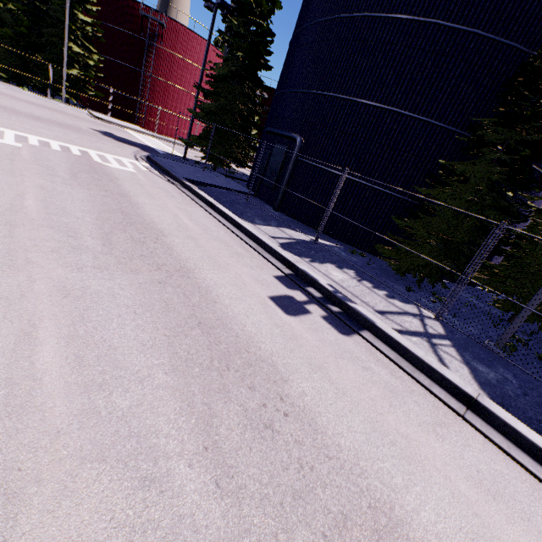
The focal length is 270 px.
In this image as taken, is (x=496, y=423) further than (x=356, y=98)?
No

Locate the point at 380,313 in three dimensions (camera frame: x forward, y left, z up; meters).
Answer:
(7.94, -3.21, -1.25)

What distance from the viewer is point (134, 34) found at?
30609 mm

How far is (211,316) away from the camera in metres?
4.71

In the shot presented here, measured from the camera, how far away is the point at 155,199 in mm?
9703

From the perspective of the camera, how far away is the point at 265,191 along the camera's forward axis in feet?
53.7

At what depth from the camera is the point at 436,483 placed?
3.28m

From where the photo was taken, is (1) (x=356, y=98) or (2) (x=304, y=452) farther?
(1) (x=356, y=98)

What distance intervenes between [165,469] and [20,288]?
3.26 metres

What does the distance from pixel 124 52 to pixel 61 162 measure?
31.6 m

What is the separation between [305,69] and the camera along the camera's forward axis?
1402cm

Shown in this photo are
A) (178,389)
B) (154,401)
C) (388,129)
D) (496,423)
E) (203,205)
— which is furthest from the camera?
(388,129)

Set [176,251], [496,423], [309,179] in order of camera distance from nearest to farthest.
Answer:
[496,423]
[176,251]
[309,179]

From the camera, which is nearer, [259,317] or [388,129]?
[259,317]

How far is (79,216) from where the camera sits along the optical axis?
641 cm

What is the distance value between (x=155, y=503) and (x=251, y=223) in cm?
1077

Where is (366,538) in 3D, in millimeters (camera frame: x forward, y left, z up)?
(2512, -883, -2476)

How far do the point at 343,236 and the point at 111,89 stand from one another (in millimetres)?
32105

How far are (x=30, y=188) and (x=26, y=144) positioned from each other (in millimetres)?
5451

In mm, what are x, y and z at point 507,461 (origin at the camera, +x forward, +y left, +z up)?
(4047, -3535, -2839)

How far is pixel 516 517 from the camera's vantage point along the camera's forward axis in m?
3.25

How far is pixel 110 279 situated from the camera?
467cm

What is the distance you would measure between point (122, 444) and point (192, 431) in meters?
0.65
